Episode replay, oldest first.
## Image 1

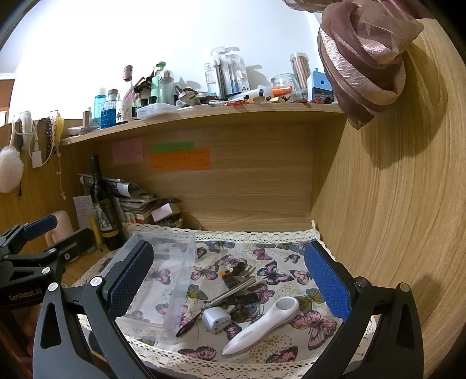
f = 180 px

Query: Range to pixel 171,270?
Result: 38.4 centimetres
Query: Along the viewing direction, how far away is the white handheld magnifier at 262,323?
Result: 21.5 centimetres
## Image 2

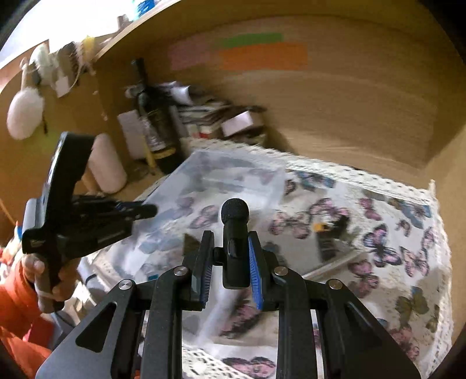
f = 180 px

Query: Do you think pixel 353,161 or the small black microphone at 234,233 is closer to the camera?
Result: the small black microphone at 234,233
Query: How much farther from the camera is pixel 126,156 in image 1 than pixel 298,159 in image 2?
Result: 23.2 centimetres
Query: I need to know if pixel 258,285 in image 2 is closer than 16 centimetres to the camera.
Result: yep
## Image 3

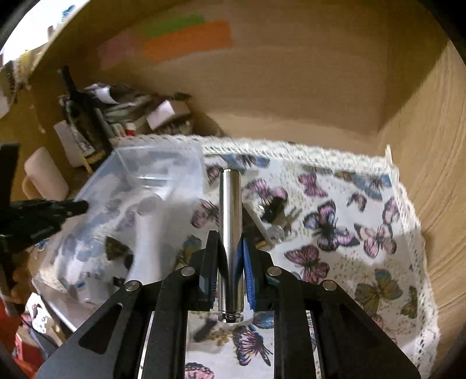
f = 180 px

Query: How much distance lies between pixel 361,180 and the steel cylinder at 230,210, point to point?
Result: 26.4 centimetres
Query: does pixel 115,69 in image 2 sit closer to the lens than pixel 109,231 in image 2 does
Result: nope
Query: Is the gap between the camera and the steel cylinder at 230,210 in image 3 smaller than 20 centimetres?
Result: yep
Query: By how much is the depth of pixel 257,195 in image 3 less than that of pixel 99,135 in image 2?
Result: 8.4 centimetres
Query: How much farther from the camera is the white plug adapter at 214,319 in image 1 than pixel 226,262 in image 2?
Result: 11.6 centimetres
